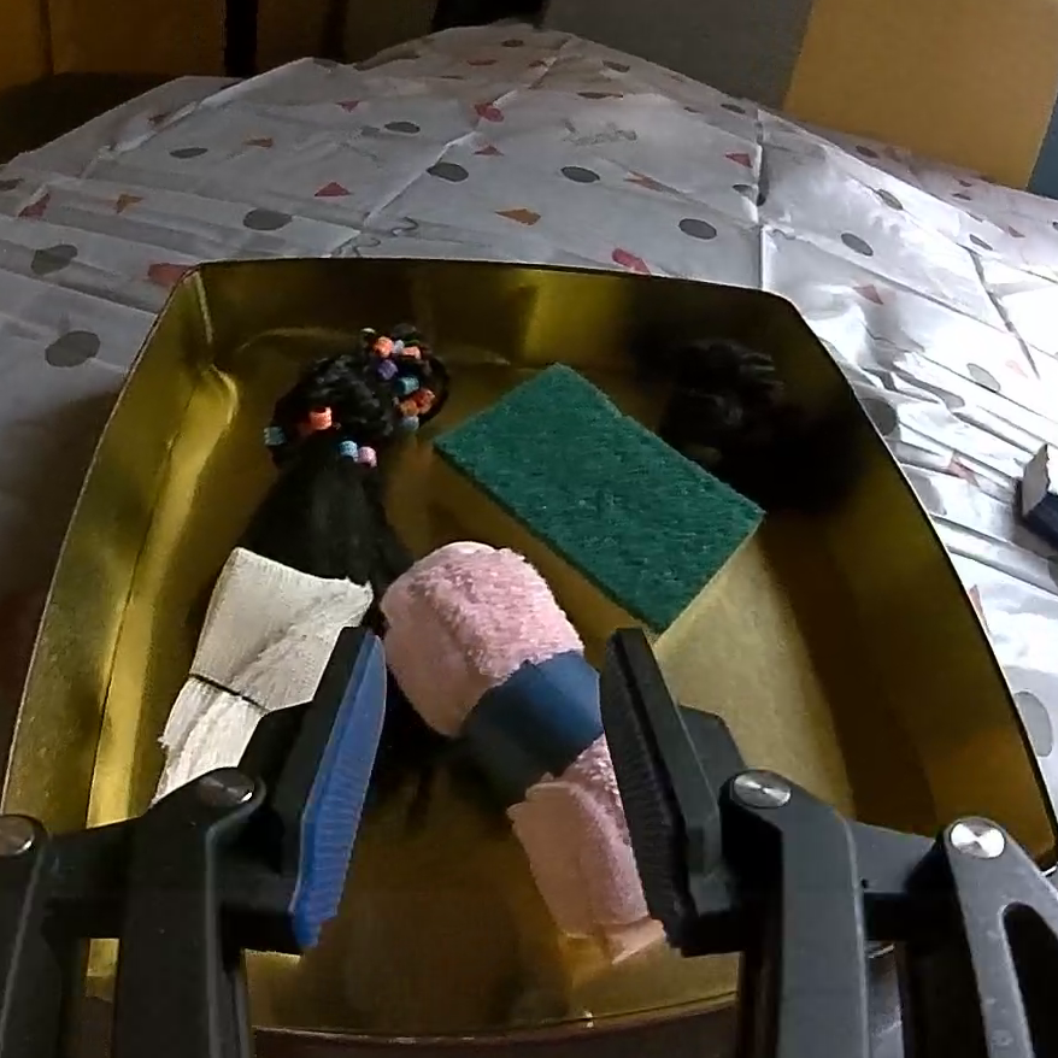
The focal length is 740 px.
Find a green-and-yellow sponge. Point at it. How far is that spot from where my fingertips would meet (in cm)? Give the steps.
Where the fingertips would meet: pixel (487, 643), depth ≈ 13.1 cm
Green-and-yellow sponge: pixel (598, 486), depth ≈ 24.9 cm
Ahead = object depth - fingertip depth = 24.9 - 13.1 = 11.8 cm
Right of the fingertips ≈ 3.7 cm
Down from the fingertips ≈ -2.3 cm
Straight-line distance = √(ahead² + right² + down²) = √(11.8² + 3.7² + (-2.3)²) = 12.6 cm
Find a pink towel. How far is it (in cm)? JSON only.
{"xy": [470, 611], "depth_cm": 20.0}
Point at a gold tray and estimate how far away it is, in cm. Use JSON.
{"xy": [839, 650], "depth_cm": 25.2}
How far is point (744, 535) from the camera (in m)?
0.24
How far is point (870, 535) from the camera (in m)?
0.26
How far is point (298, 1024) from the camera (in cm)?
14.8
